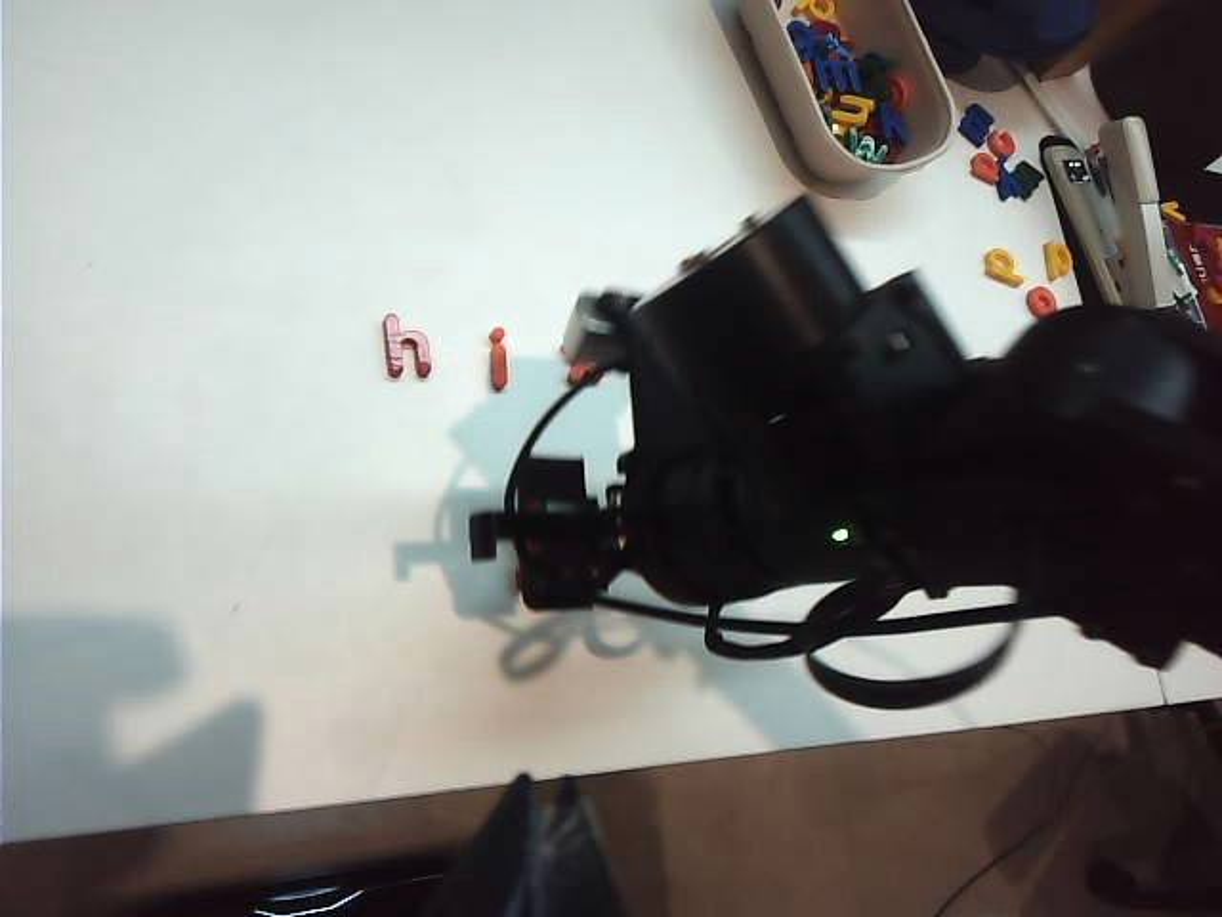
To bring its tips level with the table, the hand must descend 12.2 inches.
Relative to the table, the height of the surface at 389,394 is 0.0 inches.
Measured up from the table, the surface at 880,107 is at 1.0 inches.
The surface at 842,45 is 0.7 inches above the table.
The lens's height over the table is 16.1 inches.
